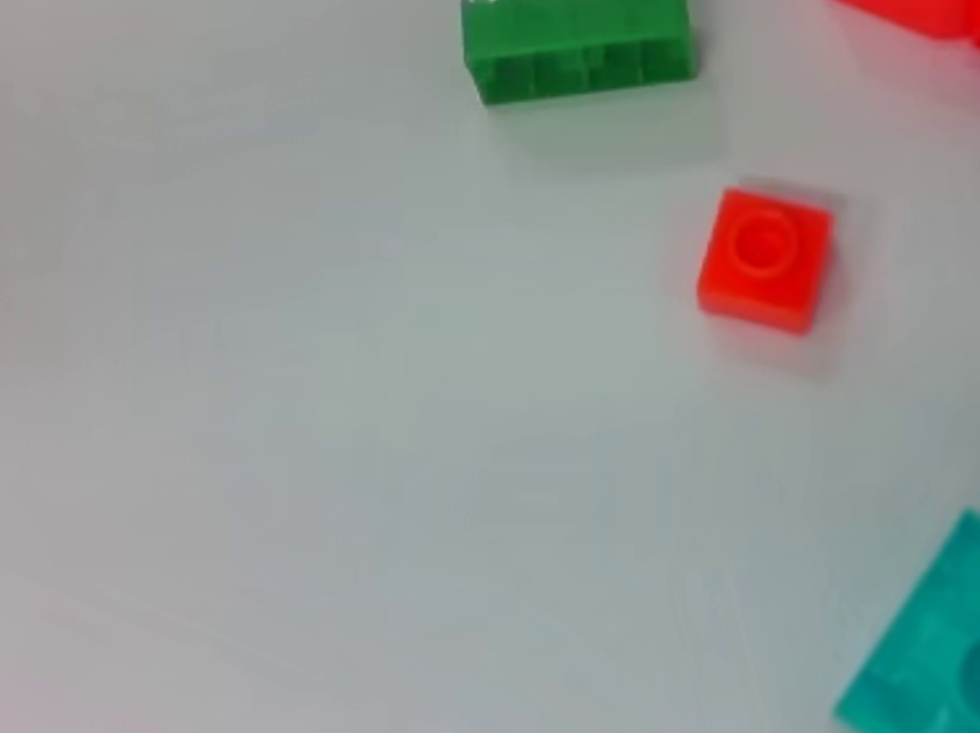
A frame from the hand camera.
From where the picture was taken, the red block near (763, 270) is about 21.5 cm away.
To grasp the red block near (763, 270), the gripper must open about 1.6 cm.
